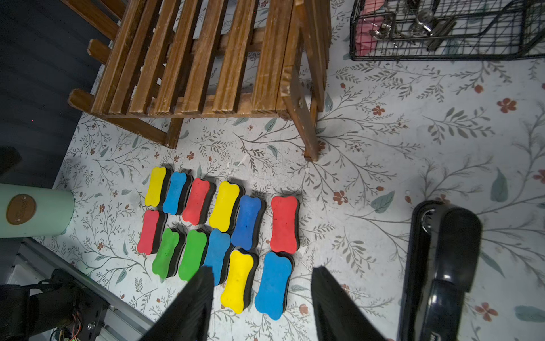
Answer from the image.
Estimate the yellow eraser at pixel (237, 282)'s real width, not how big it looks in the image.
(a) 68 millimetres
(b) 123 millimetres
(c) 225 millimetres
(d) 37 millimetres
(d) 37 millimetres

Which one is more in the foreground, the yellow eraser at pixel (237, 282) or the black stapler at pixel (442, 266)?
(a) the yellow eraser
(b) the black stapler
(b) the black stapler

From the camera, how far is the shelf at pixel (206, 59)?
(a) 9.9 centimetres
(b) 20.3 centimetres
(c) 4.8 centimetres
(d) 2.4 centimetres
(b) 20.3 centimetres

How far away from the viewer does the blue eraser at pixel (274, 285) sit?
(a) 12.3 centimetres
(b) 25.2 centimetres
(b) 25.2 centimetres

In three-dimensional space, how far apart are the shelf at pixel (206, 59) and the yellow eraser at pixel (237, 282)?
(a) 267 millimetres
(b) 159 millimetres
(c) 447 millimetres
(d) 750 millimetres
(a) 267 millimetres

